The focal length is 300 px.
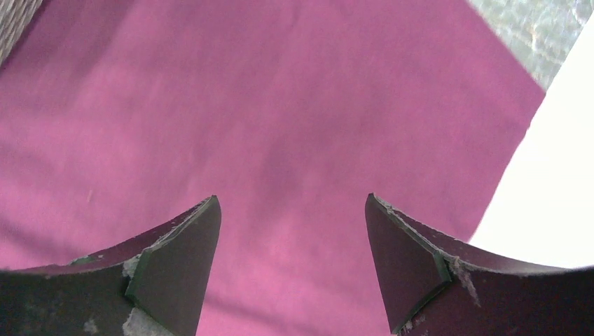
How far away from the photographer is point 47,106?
0.174 metres

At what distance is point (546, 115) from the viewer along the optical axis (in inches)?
11.75

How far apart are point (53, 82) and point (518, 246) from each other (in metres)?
0.384

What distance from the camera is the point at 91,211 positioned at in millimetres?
191

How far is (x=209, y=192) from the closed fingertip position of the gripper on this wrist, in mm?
85

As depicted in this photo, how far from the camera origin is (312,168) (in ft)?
0.759

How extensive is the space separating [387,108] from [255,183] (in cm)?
12.0

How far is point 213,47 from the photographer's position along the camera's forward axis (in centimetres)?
19.5

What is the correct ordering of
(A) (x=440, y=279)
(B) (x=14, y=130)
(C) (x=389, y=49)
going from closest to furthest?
(A) (x=440, y=279) < (B) (x=14, y=130) < (C) (x=389, y=49)

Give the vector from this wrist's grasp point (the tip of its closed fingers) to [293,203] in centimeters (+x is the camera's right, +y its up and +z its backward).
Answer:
(0.0, -0.9, -8.2)

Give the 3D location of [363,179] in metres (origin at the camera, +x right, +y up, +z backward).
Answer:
(0.055, -0.008, -0.247)

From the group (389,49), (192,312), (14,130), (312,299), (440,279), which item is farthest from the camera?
(312,299)

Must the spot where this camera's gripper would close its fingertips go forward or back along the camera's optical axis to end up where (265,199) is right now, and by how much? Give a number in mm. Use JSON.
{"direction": "forward", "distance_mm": 75}

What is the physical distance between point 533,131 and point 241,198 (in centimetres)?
29.2

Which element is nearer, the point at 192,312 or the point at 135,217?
the point at 192,312

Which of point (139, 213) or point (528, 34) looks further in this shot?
point (528, 34)

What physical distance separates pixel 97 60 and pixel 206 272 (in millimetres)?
144

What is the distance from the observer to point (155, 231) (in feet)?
0.323

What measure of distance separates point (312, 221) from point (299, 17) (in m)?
0.150

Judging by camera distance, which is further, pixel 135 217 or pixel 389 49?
pixel 389 49

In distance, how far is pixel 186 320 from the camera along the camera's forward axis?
0.102 metres

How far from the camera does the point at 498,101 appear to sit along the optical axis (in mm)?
274

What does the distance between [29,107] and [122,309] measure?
0.170 metres

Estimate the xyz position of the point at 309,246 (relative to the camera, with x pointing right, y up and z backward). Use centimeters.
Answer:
(1.1, -6.2, -24.3)

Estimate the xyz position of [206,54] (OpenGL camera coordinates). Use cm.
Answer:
(-5.7, 7.4, -19.4)

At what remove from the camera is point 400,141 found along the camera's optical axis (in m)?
0.250

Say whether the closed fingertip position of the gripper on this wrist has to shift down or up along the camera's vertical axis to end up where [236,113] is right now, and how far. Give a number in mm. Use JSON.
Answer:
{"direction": "up", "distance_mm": 55}
